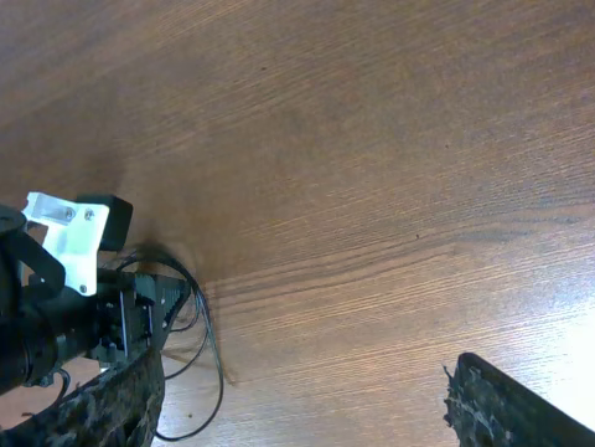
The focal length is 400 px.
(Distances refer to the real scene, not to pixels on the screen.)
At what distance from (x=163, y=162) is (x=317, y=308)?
212mm

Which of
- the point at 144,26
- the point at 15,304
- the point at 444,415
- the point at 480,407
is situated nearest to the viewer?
the point at 480,407

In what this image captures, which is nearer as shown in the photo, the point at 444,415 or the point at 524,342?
the point at 524,342

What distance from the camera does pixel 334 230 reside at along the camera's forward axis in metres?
0.367

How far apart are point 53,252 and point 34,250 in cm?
6.7

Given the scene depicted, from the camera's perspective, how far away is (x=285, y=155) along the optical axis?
1.227 feet

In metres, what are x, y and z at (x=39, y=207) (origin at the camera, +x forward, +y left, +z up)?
(0.313, 0.198, 0.012)

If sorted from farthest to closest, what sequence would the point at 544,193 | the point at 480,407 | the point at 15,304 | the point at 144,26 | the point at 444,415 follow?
the point at 144,26
the point at 444,415
the point at 544,193
the point at 15,304
the point at 480,407

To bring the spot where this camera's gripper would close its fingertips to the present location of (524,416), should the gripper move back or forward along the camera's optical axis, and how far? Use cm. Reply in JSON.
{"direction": "back", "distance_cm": 3.1}

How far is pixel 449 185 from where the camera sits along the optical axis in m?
0.336

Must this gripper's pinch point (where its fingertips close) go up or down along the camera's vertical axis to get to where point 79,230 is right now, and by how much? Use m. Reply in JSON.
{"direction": "up", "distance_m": 0.029}

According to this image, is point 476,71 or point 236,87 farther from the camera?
point 236,87

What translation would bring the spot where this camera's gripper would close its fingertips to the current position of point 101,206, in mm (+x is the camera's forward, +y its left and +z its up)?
(217, 153, 47)

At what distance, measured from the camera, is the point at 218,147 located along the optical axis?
0.392 meters

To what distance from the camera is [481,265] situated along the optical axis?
0.334 m

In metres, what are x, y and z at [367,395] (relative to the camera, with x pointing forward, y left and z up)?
(0.371, -0.065, -0.160)

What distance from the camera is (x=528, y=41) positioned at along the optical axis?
31.1 cm

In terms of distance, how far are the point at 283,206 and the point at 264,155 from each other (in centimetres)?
5.1

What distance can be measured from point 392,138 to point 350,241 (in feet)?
0.321

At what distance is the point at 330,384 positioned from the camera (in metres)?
0.381

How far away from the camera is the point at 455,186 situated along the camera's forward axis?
335 mm

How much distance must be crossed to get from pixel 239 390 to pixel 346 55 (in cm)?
33.7

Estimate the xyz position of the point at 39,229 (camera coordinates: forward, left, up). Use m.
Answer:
(0.444, 0.280, -0.006)

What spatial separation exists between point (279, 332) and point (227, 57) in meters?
0.267

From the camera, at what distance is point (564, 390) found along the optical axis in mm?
324

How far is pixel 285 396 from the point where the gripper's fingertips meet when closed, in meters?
0.329

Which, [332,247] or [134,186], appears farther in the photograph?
[134,186]
